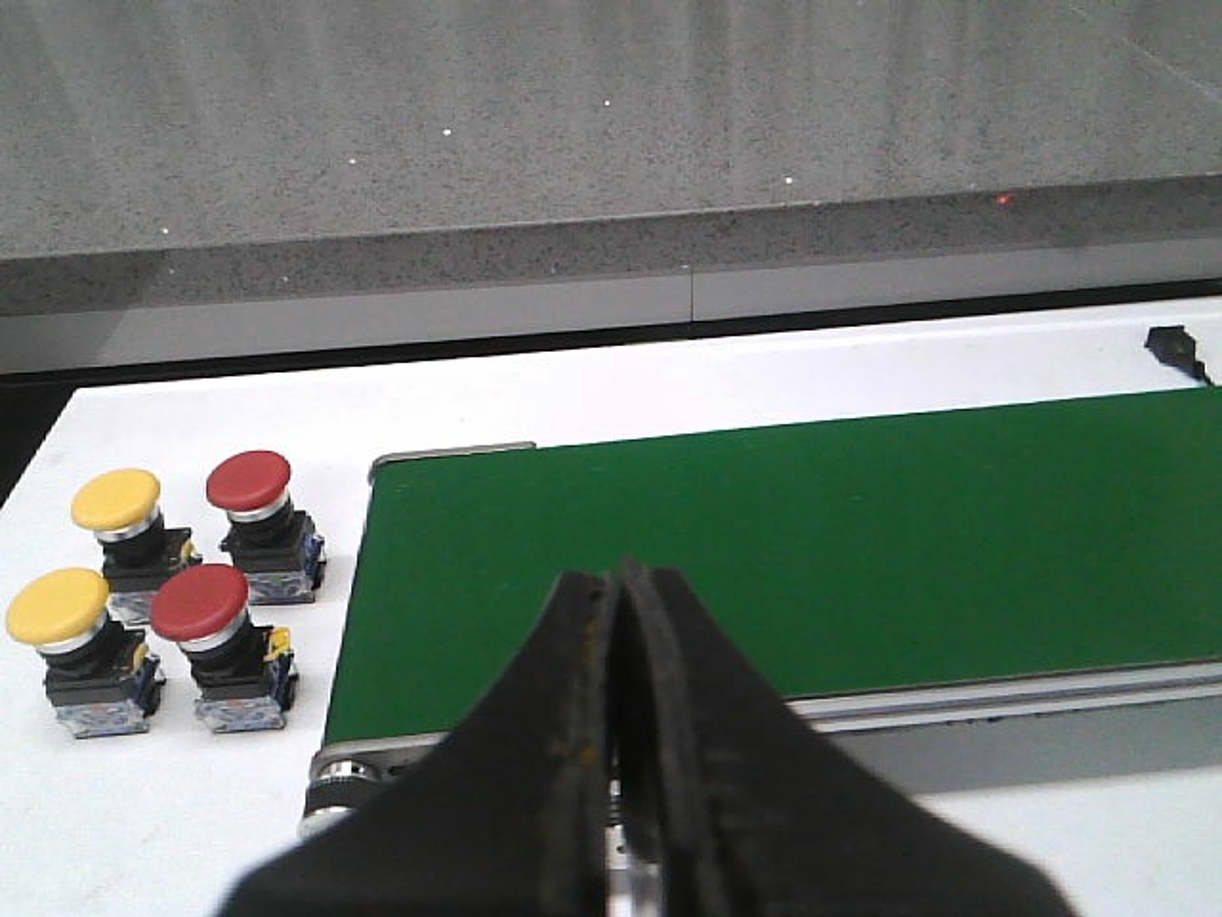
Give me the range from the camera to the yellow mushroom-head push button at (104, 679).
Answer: 39.1 cm
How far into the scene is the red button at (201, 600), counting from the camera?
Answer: 37.3 cm
